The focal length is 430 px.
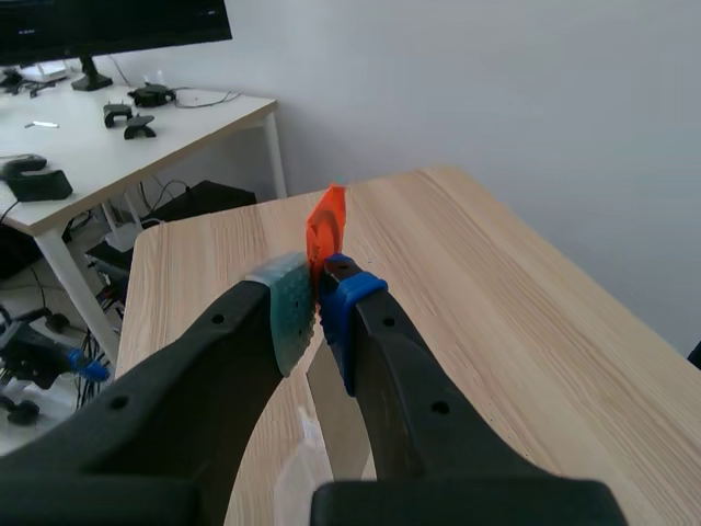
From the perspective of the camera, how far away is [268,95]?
4.123 ft

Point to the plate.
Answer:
(336, 411)

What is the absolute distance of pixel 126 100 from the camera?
1.347 m

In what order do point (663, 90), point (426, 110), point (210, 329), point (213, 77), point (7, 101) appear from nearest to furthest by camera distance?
1. point (210, 329)
2. point (663, 90)
3. point (426, 110)
4. point (213, 77)
5. point (7, 101)

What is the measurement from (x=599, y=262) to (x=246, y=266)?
826 mm

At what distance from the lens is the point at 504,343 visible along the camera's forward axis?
495mm

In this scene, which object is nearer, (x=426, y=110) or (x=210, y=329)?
(x=210, y=329)

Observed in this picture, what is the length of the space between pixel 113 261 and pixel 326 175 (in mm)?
641

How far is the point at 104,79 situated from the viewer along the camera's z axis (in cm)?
149.2

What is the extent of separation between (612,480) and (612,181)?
0.709 metres

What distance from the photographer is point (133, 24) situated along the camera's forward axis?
40.92 inches

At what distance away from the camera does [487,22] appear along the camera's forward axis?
85.6cm

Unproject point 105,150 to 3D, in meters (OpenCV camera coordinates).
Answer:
(-0.610, -0.267, 1.028)

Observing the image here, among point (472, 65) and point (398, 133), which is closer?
point (472, 65)

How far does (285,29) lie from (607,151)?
0.828m

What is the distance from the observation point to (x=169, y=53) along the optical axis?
4.430 ft

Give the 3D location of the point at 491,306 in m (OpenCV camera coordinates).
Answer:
(0.170, 0.058, 0.544)

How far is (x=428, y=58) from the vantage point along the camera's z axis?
3.143ft
